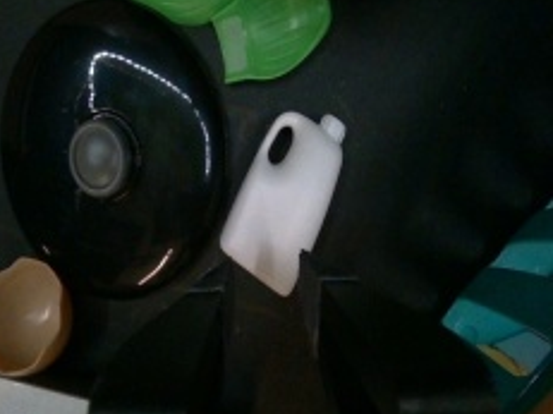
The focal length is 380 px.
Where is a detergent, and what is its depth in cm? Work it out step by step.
Position in the image: (283, 192)
Endpoints: (247, 177), (325, 214)
Size in pixels = sqrt((325 - 247)**2 + (214 - 177)**2) = 86 px
True size ~ 4.0 cm
Depth = focal length * true size / size in pixels = 380 * 4.0 / 86 = 17.7 cm
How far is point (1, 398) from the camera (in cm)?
17.9
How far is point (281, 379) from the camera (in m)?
0.21
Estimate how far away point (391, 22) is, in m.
0.19
